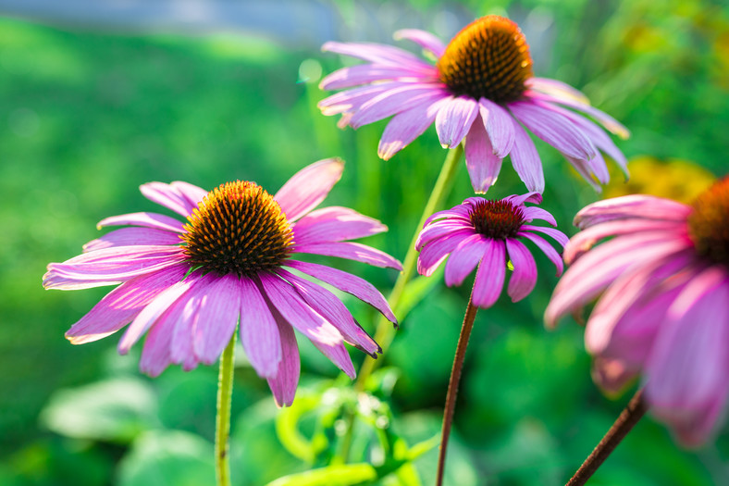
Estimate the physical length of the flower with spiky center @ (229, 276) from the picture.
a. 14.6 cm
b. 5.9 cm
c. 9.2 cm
c
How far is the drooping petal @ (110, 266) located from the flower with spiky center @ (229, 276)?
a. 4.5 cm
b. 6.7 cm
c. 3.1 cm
c
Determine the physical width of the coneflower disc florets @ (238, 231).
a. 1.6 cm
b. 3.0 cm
b
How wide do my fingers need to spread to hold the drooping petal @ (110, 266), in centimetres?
0.9 cm
